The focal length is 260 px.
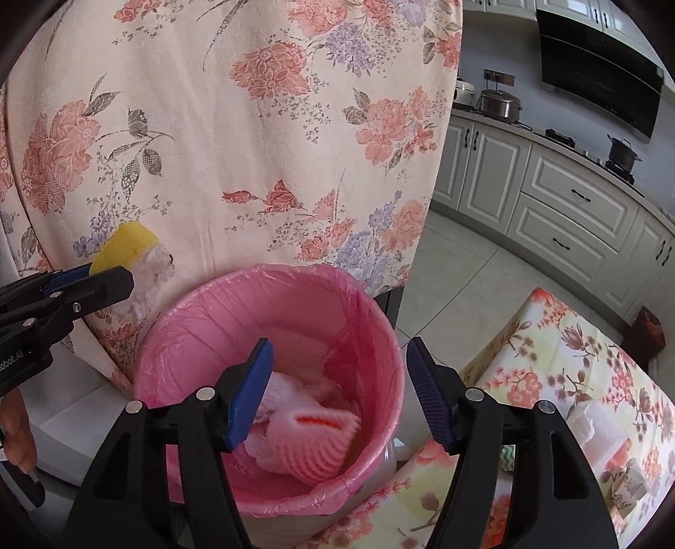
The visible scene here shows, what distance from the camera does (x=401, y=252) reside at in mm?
563

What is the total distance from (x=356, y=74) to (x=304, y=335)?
35.5 centimetres

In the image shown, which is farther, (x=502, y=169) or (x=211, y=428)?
(x=502, y=169)

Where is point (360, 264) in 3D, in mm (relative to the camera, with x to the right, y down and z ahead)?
(41, -27, 484)

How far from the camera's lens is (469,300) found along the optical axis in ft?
3.772

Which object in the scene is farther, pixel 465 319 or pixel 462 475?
pixel 465 319

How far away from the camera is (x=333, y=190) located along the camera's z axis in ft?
1.137

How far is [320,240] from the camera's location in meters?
0.367

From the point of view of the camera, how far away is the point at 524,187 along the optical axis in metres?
1.157

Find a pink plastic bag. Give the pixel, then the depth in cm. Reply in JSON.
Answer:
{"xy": [270, 278], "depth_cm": 27.5}

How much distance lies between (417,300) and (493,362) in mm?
916

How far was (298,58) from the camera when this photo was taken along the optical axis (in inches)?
7.65

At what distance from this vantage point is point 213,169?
0.235 m

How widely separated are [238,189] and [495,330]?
1.157 m

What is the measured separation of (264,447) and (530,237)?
5.464 ft

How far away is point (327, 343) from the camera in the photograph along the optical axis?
1.066 feet

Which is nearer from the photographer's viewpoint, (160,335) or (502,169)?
(160,335)

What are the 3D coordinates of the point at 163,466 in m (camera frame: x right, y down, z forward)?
(-0.057, 0.061, 0.053)
